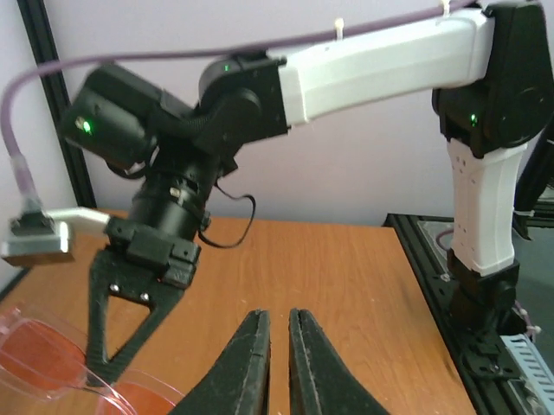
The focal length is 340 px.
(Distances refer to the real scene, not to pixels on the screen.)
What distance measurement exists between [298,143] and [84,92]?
1.740 feet

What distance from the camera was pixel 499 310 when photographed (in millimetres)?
484

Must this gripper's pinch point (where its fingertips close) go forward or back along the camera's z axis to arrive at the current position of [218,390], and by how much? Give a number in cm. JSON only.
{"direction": "back", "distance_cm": 3.9}

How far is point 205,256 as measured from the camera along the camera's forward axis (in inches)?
25.72

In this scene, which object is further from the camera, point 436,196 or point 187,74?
point 436,196

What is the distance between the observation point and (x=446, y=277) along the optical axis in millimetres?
617

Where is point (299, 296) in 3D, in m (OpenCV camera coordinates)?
(0.044, 0.150, 0.582)

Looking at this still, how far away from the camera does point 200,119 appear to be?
255 mm

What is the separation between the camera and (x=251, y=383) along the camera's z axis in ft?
0.202

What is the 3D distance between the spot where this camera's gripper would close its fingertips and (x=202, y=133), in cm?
18.8

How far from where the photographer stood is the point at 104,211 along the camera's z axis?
777 millimetres

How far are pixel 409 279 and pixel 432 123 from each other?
12.97 inches

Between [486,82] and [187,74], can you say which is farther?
[187,74]

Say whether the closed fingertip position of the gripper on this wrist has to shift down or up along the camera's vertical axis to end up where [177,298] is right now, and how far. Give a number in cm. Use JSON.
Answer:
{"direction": "down", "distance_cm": 3.0}

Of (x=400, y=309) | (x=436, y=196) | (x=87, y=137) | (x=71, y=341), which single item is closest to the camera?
(x=71, y=341)

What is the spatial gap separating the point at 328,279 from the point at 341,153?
0.284 metres

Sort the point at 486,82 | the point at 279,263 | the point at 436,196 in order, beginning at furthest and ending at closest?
the point at 436,196, the point at 279,263, the point at 486,82

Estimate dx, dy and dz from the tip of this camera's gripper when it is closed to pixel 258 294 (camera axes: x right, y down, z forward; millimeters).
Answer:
(-28, 112, 486)

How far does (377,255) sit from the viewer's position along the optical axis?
2.246 feet

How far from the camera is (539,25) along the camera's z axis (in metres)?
0.255

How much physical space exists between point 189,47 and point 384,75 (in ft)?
1.620

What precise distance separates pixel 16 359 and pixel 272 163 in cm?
60.1

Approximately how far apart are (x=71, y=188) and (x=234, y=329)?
0.527 m

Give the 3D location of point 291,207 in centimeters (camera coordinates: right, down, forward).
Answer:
(4.1, -0.2, 81.1)

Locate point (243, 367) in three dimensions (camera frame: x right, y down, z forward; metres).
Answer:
(-0.006, 0.030, 0.063)

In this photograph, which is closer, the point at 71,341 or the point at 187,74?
the point at 71,341

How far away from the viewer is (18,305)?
529 mm
